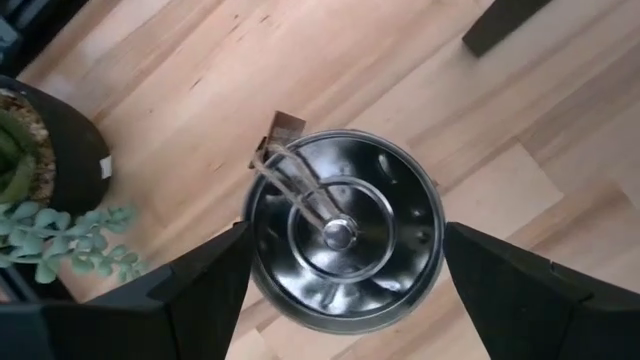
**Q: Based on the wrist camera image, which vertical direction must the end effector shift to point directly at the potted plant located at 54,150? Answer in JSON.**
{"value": "up"}

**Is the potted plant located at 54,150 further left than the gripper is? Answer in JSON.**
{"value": true}

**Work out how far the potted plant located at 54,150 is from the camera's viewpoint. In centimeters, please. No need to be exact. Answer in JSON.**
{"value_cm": 17}

